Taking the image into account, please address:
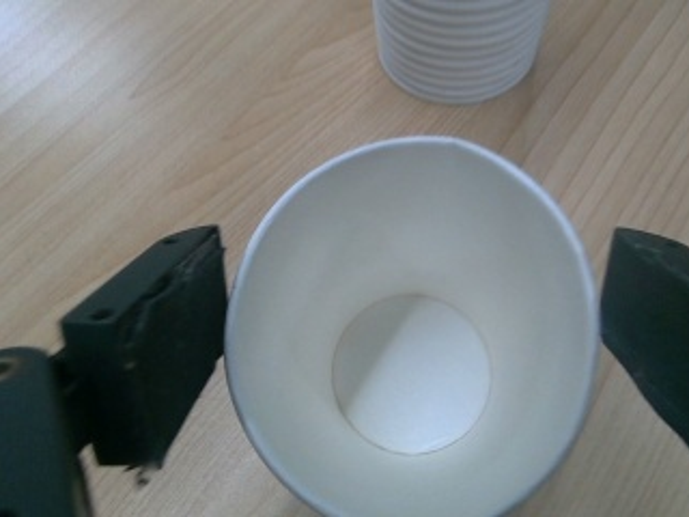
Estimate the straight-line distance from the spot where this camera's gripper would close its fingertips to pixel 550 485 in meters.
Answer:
0.088

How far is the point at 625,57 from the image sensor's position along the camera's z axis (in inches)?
7.78

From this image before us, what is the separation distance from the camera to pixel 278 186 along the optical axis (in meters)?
0.198

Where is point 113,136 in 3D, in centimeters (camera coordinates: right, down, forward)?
(-10.4, -5.5, 22.1)

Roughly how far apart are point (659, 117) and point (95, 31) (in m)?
0.273

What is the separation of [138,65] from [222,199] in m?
0.093

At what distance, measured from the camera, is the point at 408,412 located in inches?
6.06

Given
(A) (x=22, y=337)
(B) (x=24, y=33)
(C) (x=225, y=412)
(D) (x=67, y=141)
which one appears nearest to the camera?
(C) (x=225, y=412)

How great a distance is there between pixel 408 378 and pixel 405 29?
0.130 metres

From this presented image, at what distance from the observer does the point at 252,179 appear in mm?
201

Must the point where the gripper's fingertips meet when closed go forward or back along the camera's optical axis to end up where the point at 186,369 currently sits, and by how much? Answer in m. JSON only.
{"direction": "back", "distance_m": 0.028}

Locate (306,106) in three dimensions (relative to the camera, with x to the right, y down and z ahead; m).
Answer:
(-0.016, -0.068, 0.212)

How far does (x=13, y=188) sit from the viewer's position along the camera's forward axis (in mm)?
217

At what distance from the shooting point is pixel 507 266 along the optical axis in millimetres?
118

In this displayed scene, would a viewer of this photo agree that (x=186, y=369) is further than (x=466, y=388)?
No

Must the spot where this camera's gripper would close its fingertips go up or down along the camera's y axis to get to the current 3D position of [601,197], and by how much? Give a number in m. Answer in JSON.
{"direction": "up", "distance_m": 0.026}

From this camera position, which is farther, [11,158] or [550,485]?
[11,158]

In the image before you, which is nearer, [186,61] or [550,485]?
[550,485]

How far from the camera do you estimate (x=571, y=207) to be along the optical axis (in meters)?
0.174

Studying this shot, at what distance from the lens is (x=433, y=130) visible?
0.197 meters

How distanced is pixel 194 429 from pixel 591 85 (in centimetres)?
21.0

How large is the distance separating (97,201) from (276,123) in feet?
0.271

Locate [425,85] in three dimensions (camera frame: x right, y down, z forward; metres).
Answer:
(0.034, -0.073, 0.195)

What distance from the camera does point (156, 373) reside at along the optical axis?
7.5 centimetres

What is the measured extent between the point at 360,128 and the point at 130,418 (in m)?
0.159

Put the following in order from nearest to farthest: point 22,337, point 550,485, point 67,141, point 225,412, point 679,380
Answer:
1. point 679,380
2. point 550,485
3. point 225,412
4. point 22,337
5. point 67,141

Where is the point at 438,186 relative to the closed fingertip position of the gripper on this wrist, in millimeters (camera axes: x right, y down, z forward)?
(3, -20, 2)
